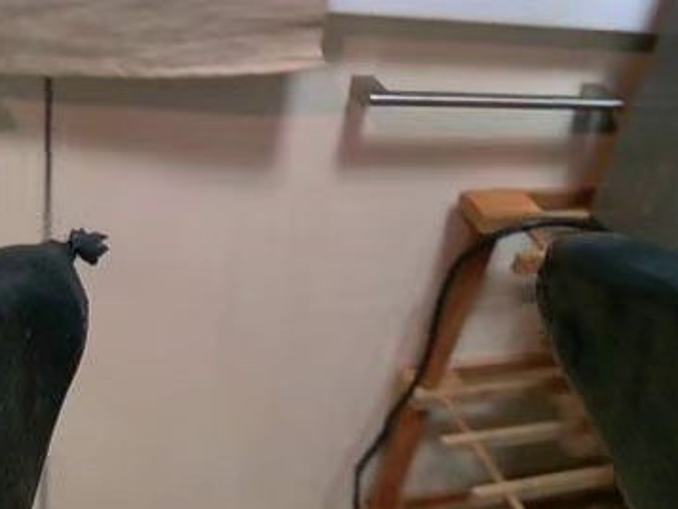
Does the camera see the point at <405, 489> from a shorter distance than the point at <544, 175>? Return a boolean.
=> false
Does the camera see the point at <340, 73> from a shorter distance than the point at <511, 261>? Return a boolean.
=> true
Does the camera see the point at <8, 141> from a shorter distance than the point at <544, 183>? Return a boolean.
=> true
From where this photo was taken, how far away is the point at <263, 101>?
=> 47 centimeters
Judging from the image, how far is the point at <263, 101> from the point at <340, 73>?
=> 5 centimeters
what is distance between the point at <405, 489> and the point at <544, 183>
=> 32 centimeters
